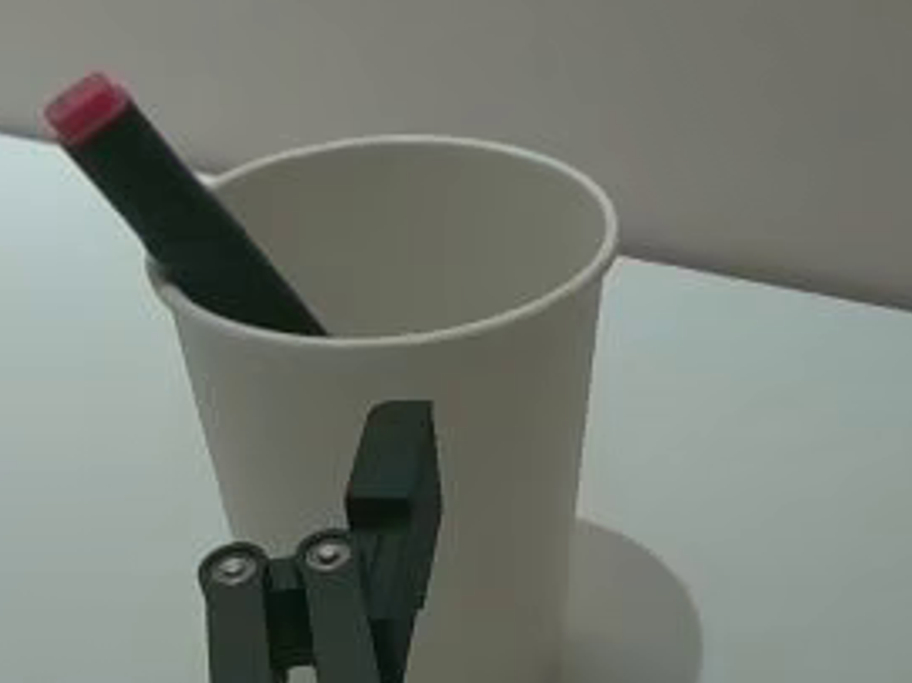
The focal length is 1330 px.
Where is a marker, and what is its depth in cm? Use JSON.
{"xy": [200, 243], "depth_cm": 23.1}
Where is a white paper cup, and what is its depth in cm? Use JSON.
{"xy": [445, 260], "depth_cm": 29.8}
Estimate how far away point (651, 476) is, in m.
0.368
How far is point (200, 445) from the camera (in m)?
0.377
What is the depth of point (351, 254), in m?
0.293
